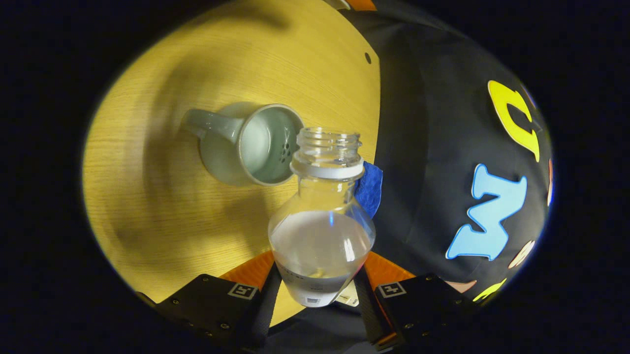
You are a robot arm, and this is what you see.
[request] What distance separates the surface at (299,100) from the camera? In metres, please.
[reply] 0.215 metres
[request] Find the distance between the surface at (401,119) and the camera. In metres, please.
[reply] 0.396 metres
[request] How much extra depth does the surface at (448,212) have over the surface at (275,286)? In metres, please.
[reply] 0.236 metres
